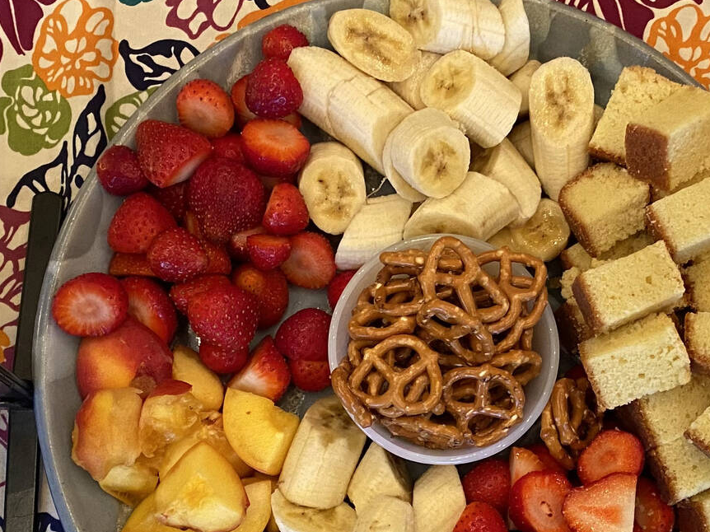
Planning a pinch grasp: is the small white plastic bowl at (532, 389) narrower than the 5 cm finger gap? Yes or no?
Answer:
No
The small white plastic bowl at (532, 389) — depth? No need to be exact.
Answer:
55 cm
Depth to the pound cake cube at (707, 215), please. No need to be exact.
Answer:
53 cm
